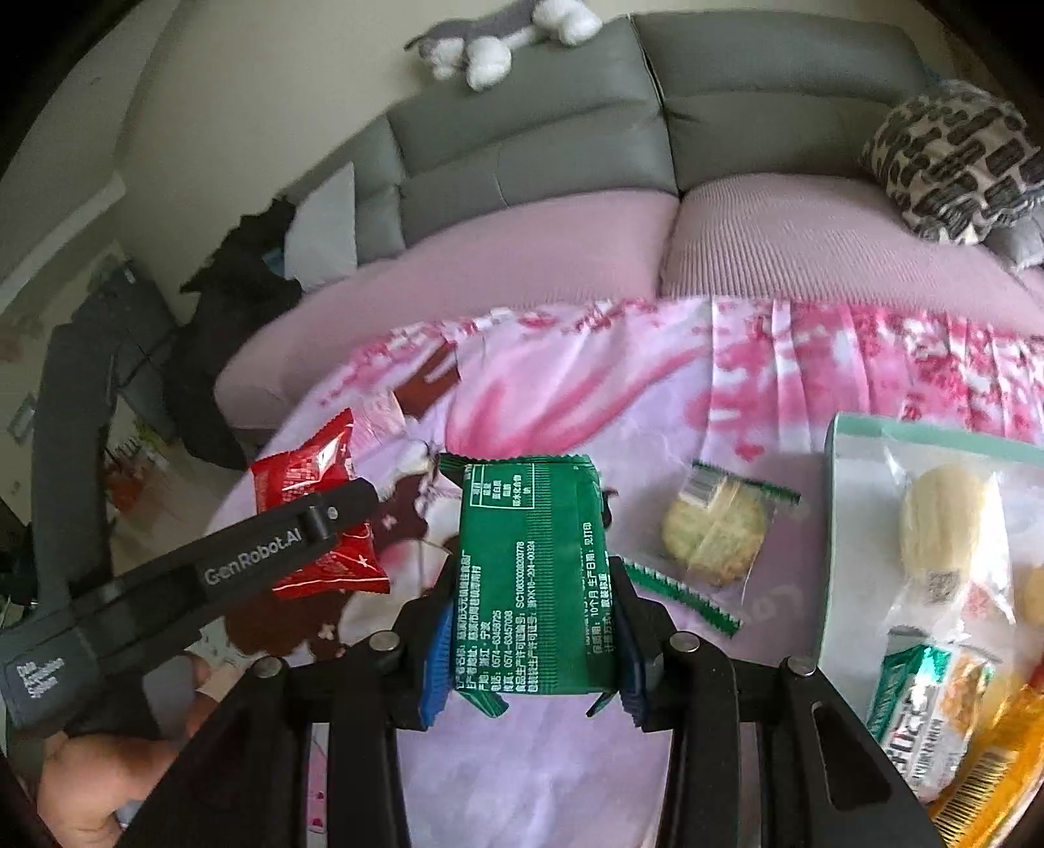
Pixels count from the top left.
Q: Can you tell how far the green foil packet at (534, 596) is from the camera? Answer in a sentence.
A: Looking through the camera, the green foil packet at (534, 596) is about 9.5 centimeters away.
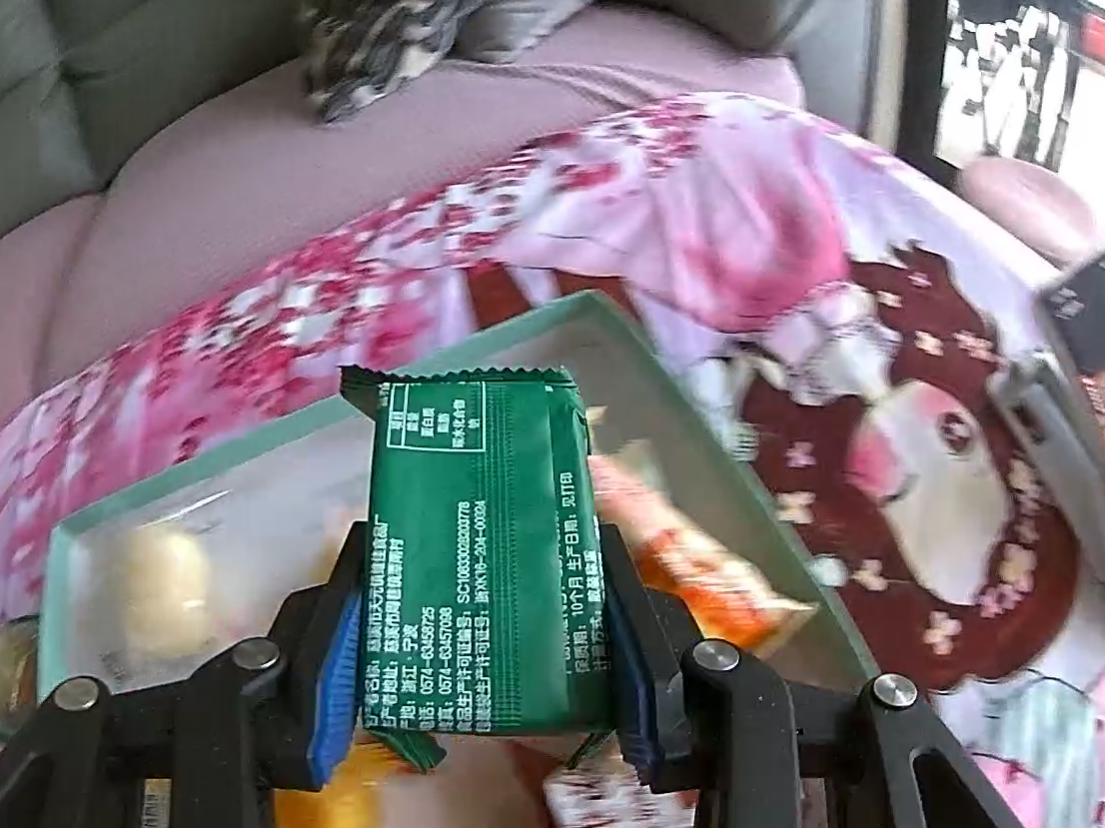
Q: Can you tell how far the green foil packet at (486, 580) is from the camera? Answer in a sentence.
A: Looking through the camera, the green foil packet at (486, 580) is about 9.5 centimeters away.
